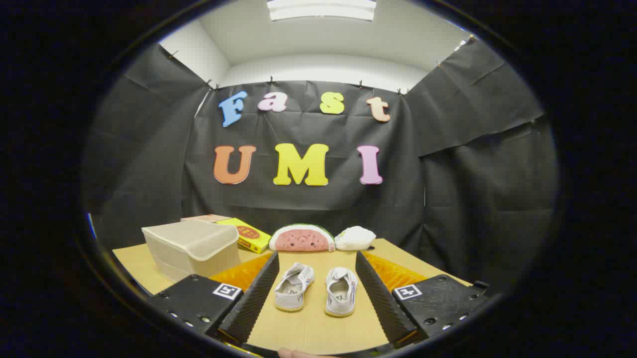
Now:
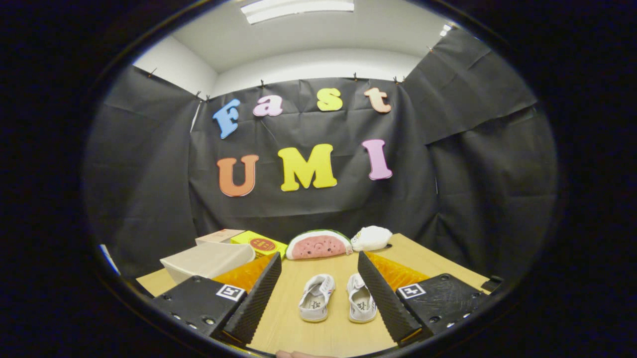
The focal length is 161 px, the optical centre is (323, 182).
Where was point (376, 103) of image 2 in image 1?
[376, 112]
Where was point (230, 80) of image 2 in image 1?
[241, 73]
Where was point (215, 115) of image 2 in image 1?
[221, 104]
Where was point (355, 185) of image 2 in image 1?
[345, 187]
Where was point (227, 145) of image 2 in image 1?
[228, 133]
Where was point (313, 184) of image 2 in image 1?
[305, 181]
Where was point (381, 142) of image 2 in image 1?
[376, 149]
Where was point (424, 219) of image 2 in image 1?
[409, 228]
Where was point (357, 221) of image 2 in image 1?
[342, 223]
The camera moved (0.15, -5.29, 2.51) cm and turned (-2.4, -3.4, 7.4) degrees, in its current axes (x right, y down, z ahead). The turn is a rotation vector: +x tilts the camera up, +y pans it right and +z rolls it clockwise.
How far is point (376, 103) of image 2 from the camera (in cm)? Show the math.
In image 1: (376, 112)
Lens distortion: too large to triangulate
Depth ≈ 105.3 cm
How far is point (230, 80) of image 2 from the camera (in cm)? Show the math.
In image 1: (241, 73)
Lens distortion: too large to triangulate
Depth ≈ 127.2 cm
